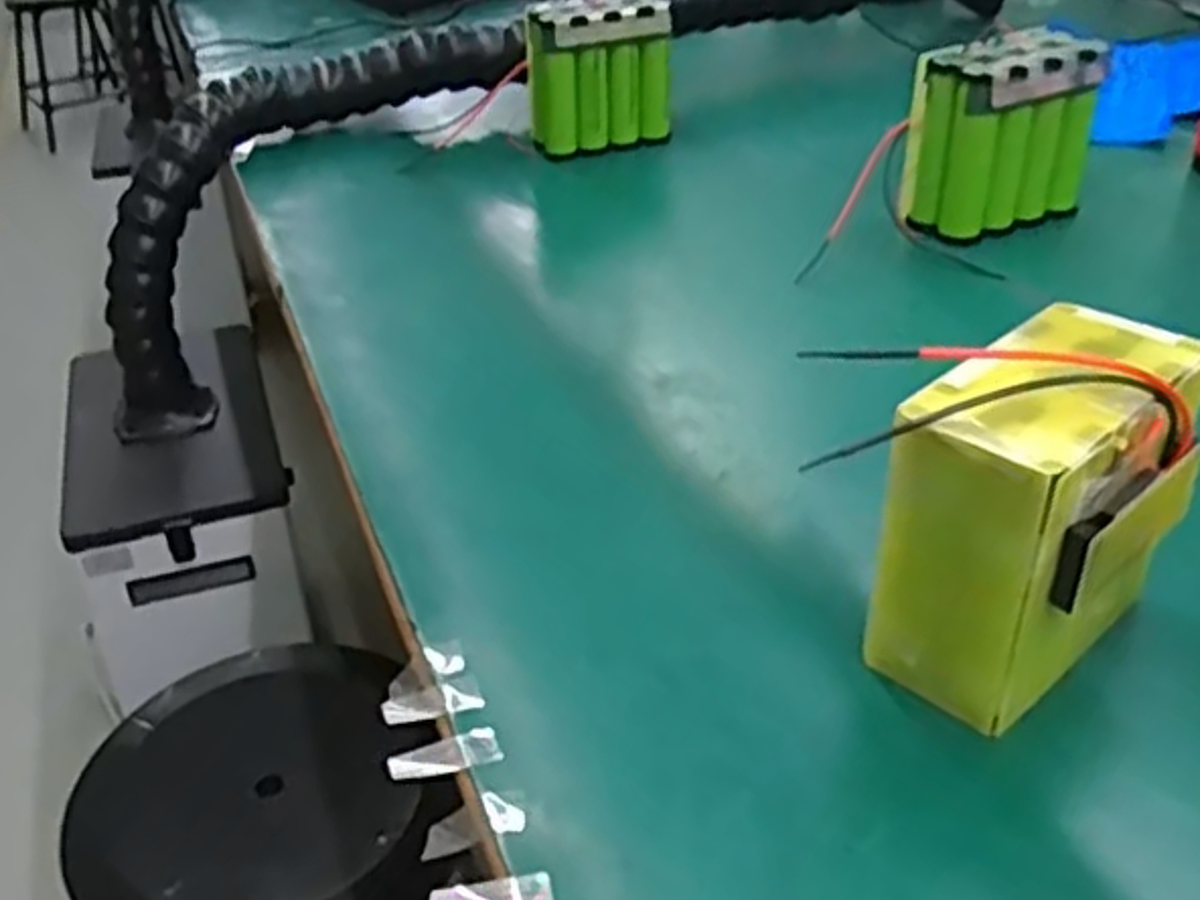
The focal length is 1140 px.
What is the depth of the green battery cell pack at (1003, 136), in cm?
96.8
